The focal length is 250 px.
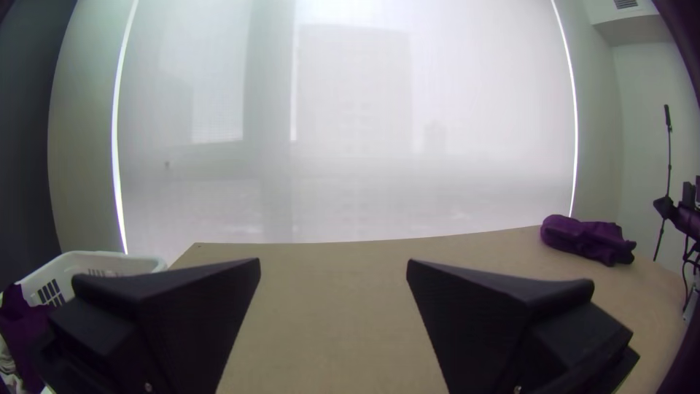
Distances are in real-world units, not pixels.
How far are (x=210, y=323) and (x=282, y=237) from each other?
24.96 inches

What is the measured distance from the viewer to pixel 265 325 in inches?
9.85

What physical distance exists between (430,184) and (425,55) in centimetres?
37.8

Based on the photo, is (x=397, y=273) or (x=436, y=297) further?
(x=397, y=273)

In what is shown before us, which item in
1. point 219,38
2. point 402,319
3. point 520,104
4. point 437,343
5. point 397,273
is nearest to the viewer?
point 437,343

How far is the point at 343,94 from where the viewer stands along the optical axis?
603 millimetres

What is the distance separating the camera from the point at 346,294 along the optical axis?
316 millimetres

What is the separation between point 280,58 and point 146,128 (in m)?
0.43

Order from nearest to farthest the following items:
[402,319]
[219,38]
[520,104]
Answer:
1. [402,319]
2. [219,38]
3. [520,104]

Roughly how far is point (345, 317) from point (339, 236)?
1.424ft

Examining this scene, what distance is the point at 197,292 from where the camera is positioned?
0.06m

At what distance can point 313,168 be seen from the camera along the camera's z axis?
0.65 metres

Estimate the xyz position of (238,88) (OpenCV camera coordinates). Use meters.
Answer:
(-0.240, -0.290, 0.567)

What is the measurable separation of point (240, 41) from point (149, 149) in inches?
15.49

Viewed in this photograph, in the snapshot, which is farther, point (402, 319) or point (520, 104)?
point (520, 104)

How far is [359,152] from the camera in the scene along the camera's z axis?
0.65 m

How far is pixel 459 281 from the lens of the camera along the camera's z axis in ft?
0.22

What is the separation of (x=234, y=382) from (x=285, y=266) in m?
0.23

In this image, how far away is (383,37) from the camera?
567 millimetres

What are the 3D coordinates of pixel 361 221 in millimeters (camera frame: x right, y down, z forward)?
(80, 55, 700)

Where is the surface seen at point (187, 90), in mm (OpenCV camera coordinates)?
(-388, -300, 545)

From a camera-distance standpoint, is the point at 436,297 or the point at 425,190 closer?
the point at 436,297

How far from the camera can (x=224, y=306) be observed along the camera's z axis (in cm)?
7.4
